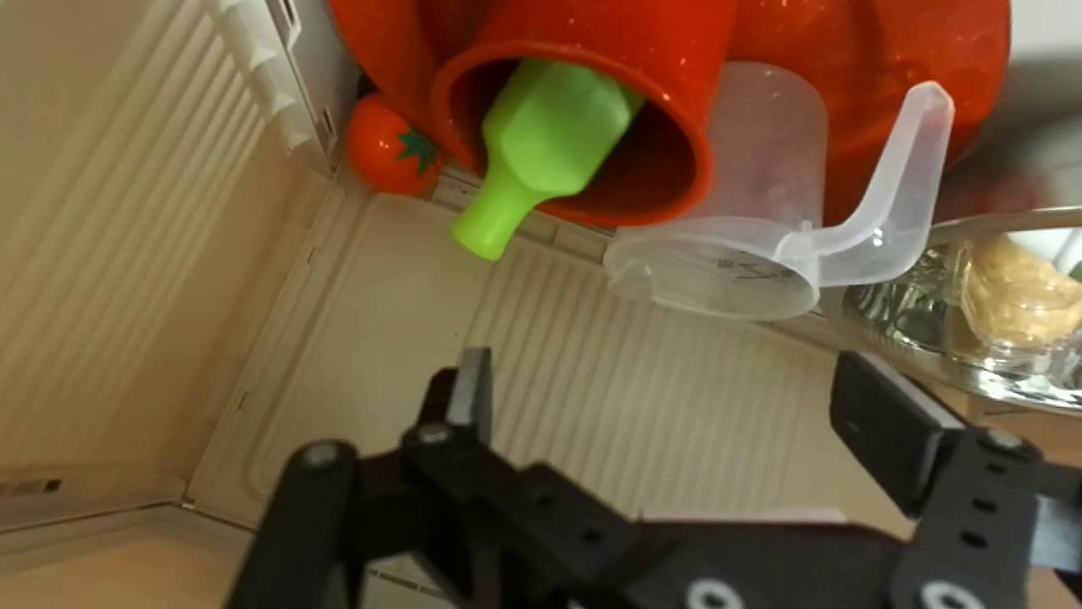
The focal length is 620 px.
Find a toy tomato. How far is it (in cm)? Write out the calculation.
Location: (393, 147)
Endpoints: (351, 118), (429, 189)
Size in pixels = √((429 - 351)² + (189 - 118)²) = 105 px
Real size ≈ 5.9 cm
Distance from the camera = focal length × real size / size in pixels = 620 × 5.9 / 105 = 34.8 cm
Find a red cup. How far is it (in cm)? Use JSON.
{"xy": [631, 43], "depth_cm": 15.4}
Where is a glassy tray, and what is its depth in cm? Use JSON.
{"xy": [980, 305], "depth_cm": 23.4}
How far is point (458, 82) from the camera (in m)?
0.187
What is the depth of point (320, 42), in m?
0.290
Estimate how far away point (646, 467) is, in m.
0.371
